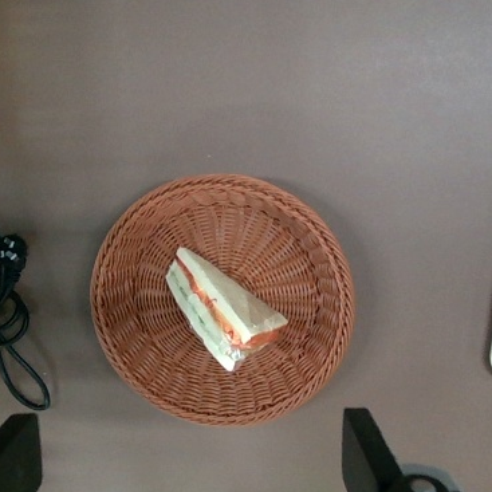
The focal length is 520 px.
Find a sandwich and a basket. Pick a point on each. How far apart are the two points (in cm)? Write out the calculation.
Sandwich: pixel (233, 322), depth ≈ 51.9 cm
Basket: pixel (248, 225), depth ≈ 59.6 cm
Difference in the image plane ≈ 10.0 cm
Depth difference = 59.6 - 51.9 = 7.7 cm
Straight-line distance = sqrt(difference in the image plane^2 + depth difference^2) = sqrt(10.0^2 + 7.7^2) = 12.6 cm
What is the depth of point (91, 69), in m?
0.58
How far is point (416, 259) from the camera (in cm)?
60.6
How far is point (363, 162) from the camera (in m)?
0.59
